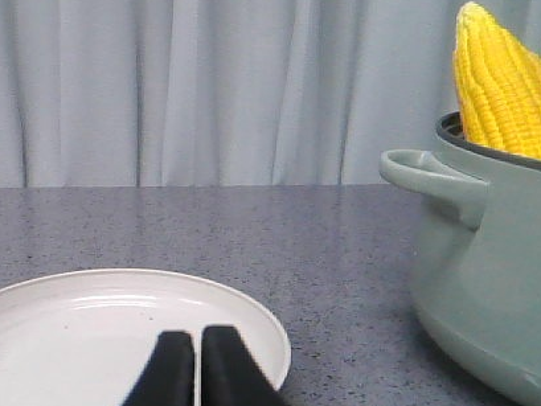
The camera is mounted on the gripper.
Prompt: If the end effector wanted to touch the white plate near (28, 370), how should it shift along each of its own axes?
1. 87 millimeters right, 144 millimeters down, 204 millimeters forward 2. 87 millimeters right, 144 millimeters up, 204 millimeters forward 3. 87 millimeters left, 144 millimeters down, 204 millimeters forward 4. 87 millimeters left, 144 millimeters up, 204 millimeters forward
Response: 3

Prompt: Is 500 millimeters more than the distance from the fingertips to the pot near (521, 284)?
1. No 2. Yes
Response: 2

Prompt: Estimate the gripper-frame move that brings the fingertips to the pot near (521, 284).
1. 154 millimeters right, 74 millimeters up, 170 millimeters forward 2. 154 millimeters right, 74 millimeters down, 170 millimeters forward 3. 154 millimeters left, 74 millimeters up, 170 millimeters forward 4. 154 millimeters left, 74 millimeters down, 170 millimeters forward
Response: 2

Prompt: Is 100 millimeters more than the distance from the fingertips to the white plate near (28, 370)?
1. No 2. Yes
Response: 1

